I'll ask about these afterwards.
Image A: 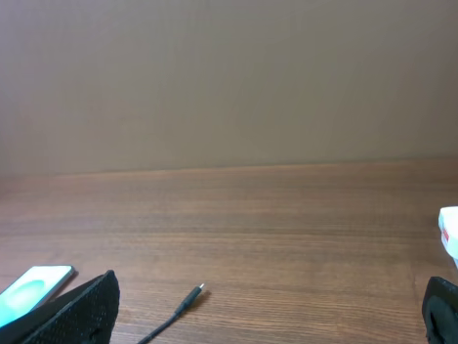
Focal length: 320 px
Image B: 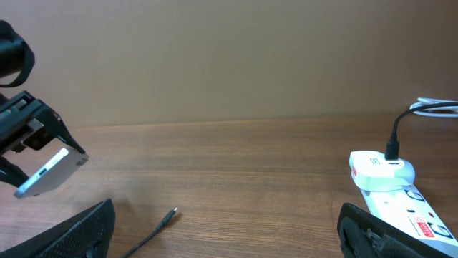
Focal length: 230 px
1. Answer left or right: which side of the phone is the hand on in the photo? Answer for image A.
right
